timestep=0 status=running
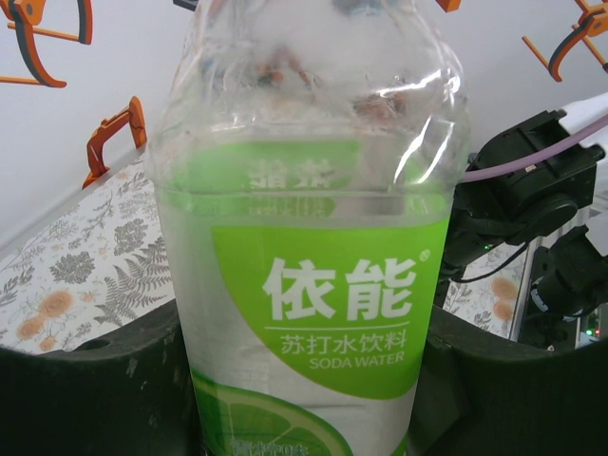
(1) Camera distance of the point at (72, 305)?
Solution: 518 millimeters from the camera.
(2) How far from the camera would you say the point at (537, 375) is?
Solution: Around 49 millimeters.
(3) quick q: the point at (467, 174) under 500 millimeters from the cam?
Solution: Yes.
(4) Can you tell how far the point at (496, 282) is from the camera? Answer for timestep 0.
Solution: Looks like 581 millimeters.
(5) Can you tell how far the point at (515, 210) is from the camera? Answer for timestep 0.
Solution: That's 291 millimeters.
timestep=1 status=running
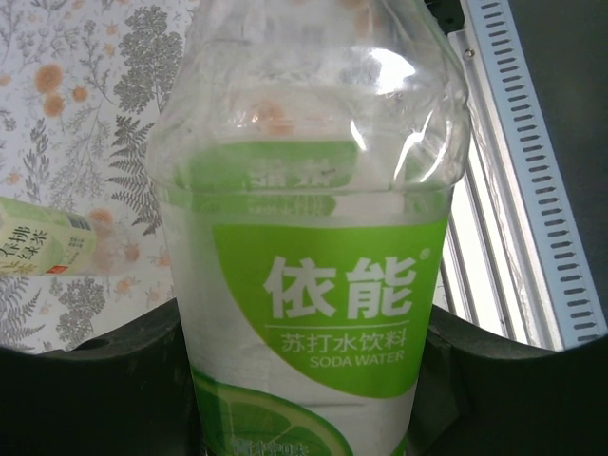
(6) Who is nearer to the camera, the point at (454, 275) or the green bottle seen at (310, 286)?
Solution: It's the green bottle seen at (310, 286).
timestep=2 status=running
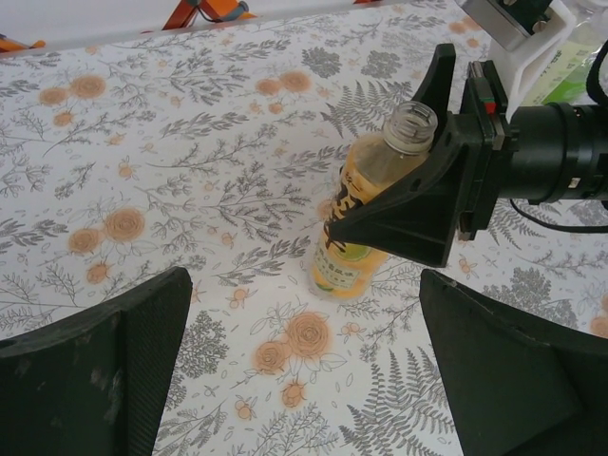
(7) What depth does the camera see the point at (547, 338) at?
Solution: I'd say 76 millimeters.
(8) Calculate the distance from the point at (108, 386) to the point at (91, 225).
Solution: 342 millimeters or so.
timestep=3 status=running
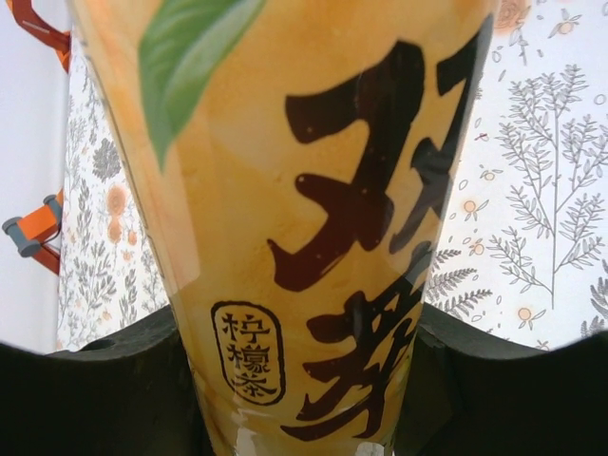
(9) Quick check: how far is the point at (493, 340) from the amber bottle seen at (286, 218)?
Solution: Somewhere around 54 millimeters.
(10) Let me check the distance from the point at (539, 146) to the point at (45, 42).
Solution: Around 659 millimeters.
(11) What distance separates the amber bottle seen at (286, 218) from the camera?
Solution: Close to 54 millimeters.
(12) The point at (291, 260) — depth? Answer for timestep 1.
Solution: 61 millimeters from the camera.
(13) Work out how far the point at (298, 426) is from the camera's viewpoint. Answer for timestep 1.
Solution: Looks like 78 millimeters.
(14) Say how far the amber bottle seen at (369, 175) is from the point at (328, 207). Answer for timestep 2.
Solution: Around 198 millimeters.
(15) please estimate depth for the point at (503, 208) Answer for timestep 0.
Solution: It's about 306 millimeters away.
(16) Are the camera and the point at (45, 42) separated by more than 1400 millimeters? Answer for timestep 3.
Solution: No.
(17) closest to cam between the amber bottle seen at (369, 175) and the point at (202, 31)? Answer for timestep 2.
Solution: The amber bottle seen at (369, 175) sits closer.
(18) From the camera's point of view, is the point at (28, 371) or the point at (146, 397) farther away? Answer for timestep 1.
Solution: The point at (146, 397) is the more distant one.
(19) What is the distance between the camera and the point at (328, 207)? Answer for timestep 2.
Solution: Approximately 432 millimeters.
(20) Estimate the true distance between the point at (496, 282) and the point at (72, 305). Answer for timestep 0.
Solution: Around 632 millimeters.
